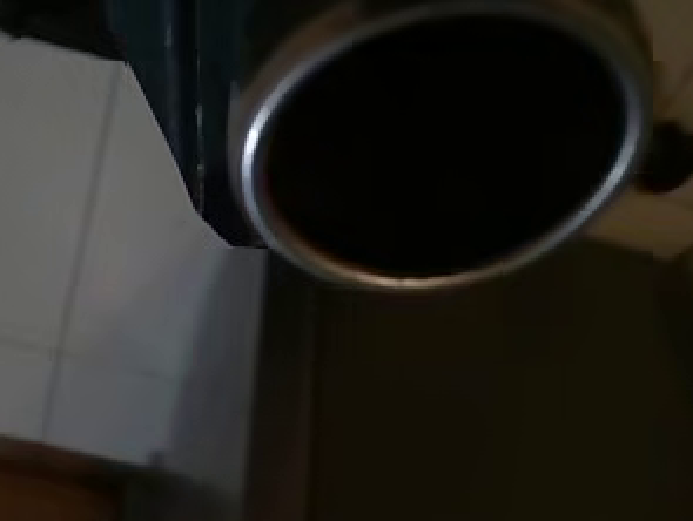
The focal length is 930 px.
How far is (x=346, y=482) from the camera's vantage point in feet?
2.501

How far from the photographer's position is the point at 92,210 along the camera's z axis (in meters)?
1.031

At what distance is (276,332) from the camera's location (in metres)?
0.833

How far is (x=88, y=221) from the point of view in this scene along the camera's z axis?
3.429ft

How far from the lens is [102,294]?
1.129m
